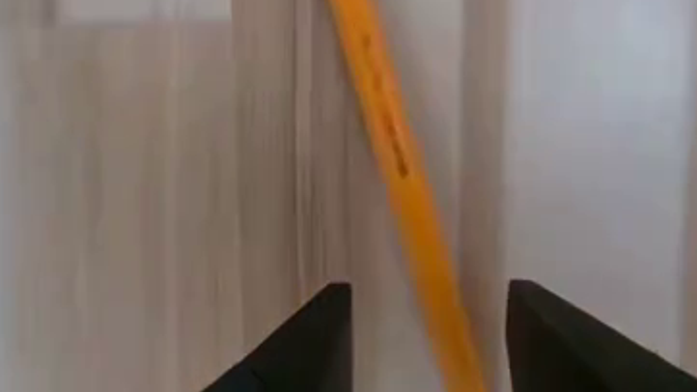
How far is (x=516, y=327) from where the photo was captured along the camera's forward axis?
10.5 cm

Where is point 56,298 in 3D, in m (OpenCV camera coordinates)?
(-0.058, 0.020, 0.125)

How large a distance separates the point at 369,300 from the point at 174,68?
5.7 centimetres

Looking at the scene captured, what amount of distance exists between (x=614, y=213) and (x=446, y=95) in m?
0.04

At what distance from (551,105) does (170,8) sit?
2.88 inches

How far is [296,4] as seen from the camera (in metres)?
0.12

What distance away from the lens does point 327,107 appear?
117 millimetres

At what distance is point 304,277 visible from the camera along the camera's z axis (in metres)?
0.12

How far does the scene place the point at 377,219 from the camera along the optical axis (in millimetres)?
119

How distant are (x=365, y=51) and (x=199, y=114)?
1.32 inches

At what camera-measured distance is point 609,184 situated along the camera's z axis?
0.12 metres

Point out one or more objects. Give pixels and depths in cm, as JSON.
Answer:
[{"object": "loose orange pencil", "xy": [385, 134], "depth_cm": 11.4}]

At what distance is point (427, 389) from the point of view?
12.3 cm

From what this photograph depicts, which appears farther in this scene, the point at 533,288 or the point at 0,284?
the point at 0,284

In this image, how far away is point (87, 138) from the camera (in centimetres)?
12.1

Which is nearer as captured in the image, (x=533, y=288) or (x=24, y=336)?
(x=533, y=288)

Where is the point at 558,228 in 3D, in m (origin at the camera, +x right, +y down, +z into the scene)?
(0.041, 0.006, 0.119)
